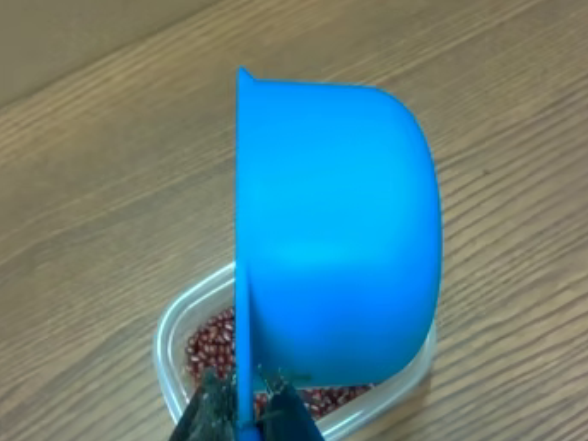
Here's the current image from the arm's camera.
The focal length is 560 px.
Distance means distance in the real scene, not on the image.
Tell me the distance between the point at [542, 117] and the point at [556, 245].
4.3 inches.
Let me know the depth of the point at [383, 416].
14.7 inches.
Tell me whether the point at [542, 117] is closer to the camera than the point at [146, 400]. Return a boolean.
False
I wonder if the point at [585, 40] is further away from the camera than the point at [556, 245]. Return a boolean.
True
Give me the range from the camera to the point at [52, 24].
18.3 inches.
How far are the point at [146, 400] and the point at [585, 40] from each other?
18.1 inches.
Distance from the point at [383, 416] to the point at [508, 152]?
8.8 inches.
